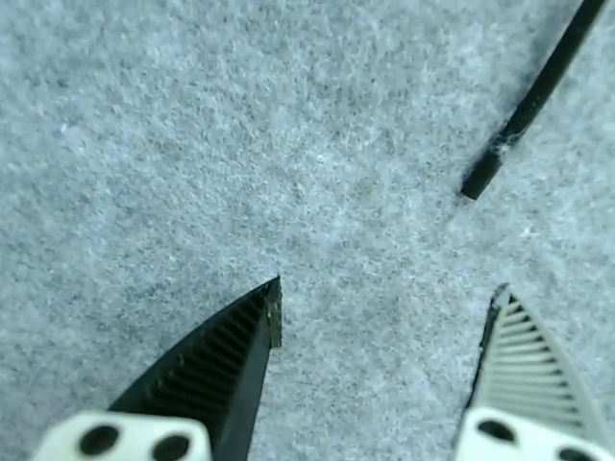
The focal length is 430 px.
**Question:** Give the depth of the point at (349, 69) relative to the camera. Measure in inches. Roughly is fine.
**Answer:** Its depth is about 5in.

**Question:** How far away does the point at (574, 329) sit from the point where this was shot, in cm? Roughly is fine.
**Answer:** That's 15cm.

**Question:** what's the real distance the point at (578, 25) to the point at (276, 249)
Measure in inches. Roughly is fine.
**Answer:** They're about 4in apart.

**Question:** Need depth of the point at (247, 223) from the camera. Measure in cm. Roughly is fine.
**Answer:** Estimated at 13cm.

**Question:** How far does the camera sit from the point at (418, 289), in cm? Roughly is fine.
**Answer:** Roughly 14cm from the viewpoint.

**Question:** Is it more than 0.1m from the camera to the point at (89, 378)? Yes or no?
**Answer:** yes

